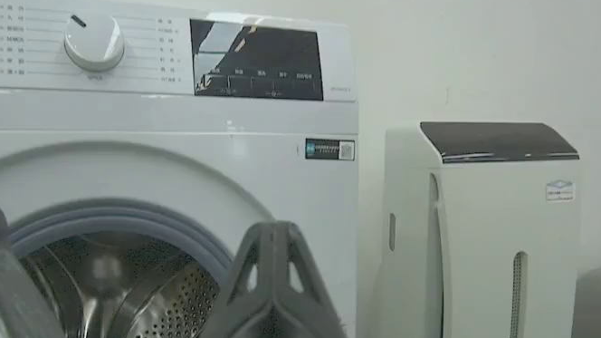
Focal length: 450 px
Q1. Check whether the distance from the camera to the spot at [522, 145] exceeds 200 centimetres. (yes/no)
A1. no

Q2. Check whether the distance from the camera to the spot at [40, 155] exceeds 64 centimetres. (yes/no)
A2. no

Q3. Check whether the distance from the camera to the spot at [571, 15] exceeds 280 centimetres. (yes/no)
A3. no

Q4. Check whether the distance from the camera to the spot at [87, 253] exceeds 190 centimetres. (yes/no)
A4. no

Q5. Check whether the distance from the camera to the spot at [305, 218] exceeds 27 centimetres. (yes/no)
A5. yes

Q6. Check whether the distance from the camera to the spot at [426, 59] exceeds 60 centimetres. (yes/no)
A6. yes

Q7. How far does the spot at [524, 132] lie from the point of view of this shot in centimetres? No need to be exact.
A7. 93

